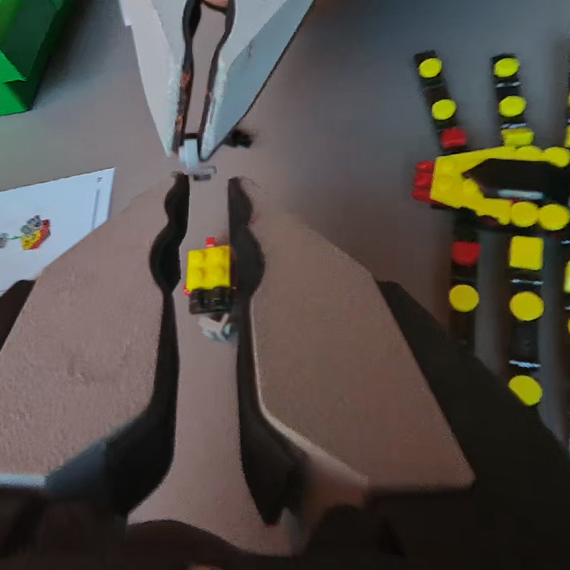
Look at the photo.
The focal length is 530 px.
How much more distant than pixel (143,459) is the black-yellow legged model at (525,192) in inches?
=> 4.3
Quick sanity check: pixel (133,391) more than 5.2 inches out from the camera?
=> no
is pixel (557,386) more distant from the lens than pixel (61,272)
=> yes
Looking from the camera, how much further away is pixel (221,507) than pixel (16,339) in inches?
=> 3.7
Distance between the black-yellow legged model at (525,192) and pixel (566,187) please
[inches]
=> 0.5
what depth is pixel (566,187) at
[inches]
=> 7.2
